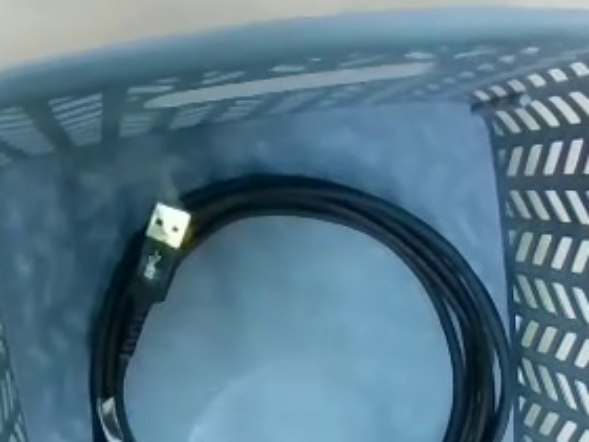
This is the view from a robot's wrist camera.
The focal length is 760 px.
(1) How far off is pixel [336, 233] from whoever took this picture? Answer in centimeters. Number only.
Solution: 29.0
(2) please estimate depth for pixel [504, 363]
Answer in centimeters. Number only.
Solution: 29.7
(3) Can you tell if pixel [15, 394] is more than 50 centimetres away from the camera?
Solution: No.
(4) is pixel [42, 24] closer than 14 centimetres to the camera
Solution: No.
